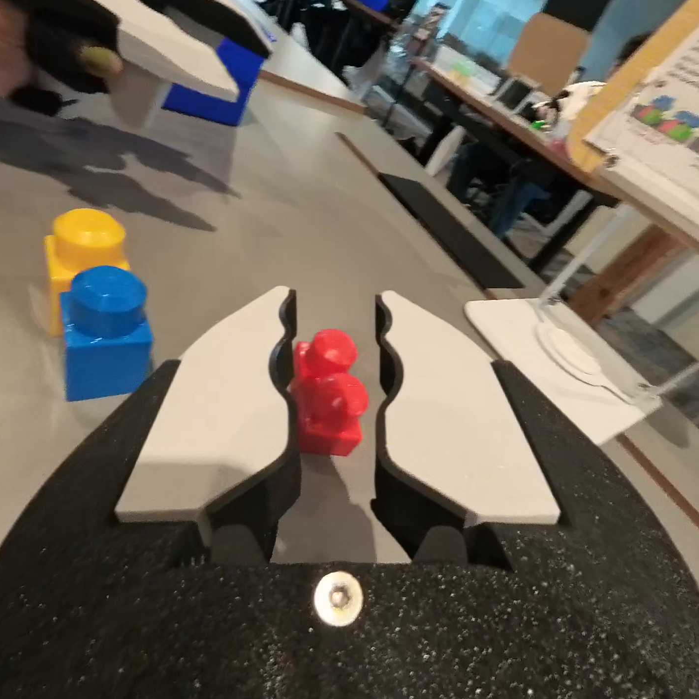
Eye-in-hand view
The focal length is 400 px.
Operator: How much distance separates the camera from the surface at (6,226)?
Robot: 21.9cm
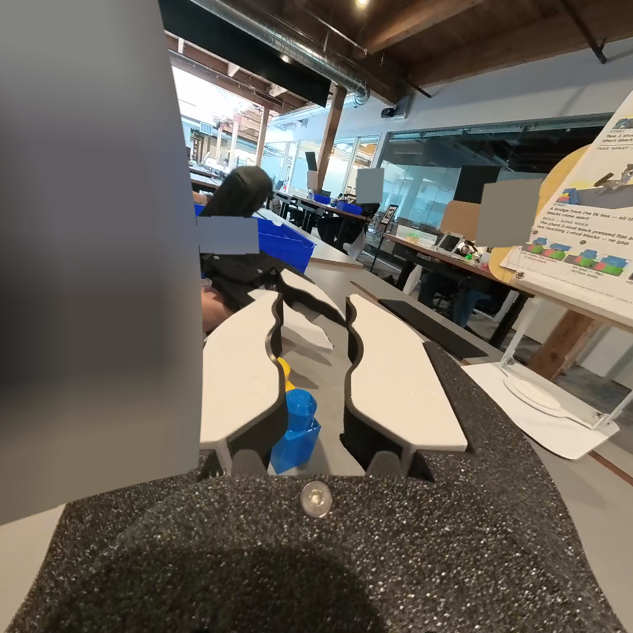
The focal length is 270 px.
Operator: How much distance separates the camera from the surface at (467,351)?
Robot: 52.4cm
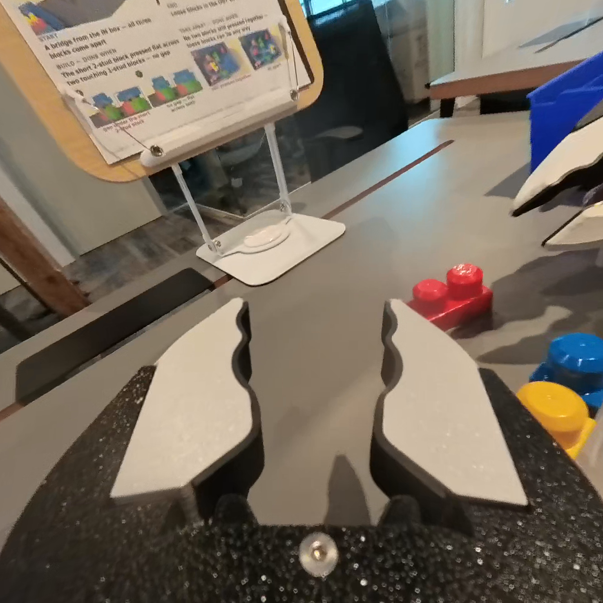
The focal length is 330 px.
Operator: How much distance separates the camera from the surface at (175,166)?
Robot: 42.0cm
